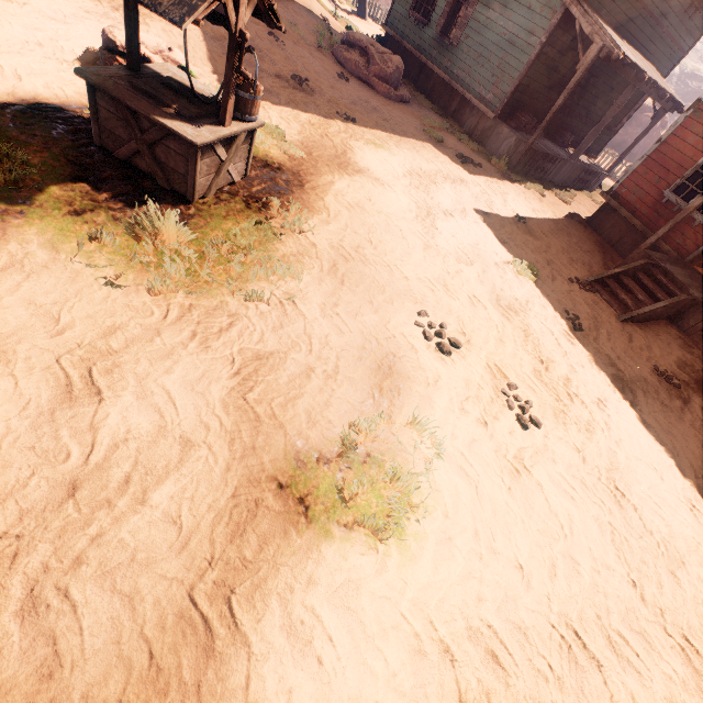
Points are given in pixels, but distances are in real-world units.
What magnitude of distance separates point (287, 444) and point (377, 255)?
11.0 ft

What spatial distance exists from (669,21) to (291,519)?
1939 centimetres

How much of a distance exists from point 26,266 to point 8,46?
4535 mm

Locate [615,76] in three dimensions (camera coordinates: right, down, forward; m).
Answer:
(9.78, -10.18, 13.01)

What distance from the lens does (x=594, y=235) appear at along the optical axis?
11.1 metres

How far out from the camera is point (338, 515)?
2701 mm

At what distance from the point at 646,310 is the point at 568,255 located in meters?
2.20

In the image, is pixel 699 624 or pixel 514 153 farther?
pixel 514 153

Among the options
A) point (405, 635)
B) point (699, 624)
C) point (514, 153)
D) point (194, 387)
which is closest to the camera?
point (405, 635)

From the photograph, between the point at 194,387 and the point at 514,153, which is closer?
the point at 194,387

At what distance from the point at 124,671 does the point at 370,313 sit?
361 centimetres

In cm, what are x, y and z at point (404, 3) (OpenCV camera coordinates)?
(219, -1431, 1447)

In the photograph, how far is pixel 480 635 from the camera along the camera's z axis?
2.62 m

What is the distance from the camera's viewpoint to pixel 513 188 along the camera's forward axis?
10.8 meters

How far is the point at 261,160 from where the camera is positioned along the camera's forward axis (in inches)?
231

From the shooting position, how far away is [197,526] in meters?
2.33

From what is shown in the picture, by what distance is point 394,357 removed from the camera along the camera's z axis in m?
4.06

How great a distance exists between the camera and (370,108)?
1047cm

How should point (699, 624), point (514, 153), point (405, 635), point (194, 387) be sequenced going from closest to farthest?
point (405, 635)
point (194, 387)
point (699, 624)
point (514, 153)

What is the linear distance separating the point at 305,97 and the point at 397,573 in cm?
1025

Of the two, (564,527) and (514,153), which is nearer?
(564,527)

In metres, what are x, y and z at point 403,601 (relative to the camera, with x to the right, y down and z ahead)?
(0.37, 1.78, 2.51)

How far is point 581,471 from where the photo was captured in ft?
13.6
